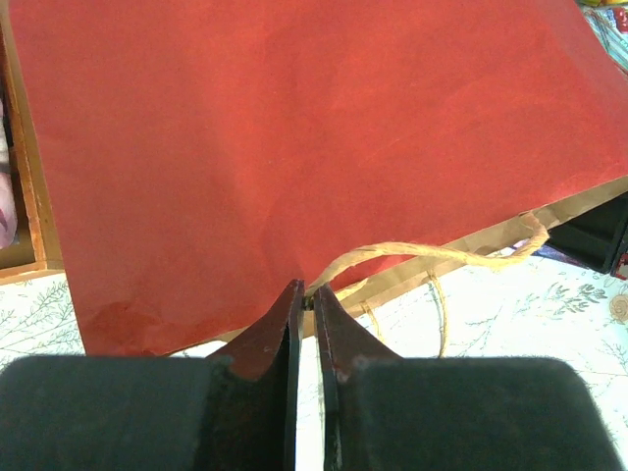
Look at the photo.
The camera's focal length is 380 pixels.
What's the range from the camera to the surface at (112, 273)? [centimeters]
17.0 centimeters
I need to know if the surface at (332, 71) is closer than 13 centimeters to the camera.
no
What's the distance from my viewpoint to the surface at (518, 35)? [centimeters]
20.4 centimeters
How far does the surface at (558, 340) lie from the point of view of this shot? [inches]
14.6 inches
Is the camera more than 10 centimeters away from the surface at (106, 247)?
yes
